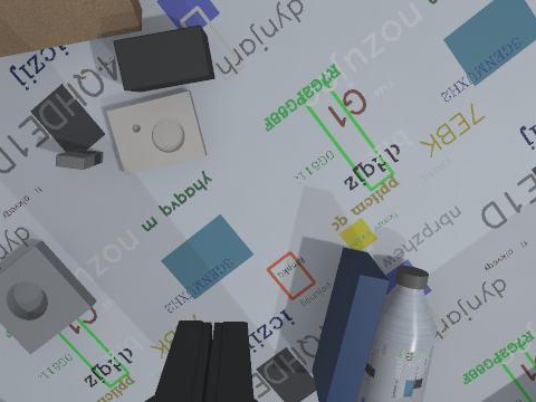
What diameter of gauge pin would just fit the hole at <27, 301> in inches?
1.7
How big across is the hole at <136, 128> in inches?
0.3
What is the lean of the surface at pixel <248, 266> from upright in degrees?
90
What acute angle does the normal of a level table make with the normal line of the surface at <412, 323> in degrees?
30
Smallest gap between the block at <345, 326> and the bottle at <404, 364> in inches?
0.4
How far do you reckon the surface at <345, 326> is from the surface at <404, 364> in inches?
3.1
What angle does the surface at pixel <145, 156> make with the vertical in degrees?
90
